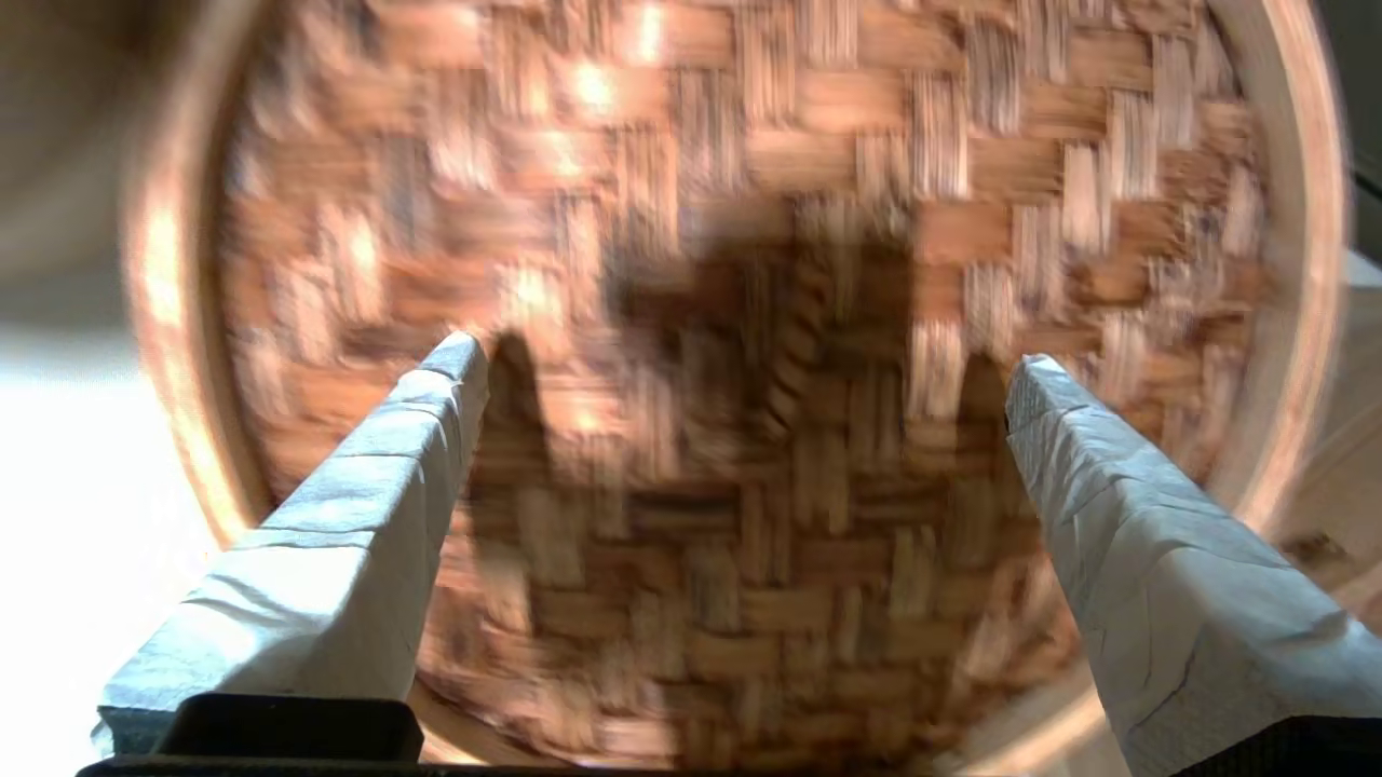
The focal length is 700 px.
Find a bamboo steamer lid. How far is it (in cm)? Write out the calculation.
Position in the image: (760, 208)
Opposite edges: (159, 385), (1319, 385)
Size in pixels = 1319 - 159 = 1160 px
Real size ≈ 27.2 cm
Distance = focal length · real size / size in pixels = 700 · 27.2 / 1160 = 16.4 cm
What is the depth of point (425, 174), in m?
0.145
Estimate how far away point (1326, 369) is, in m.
0.174
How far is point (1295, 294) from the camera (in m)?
0.172
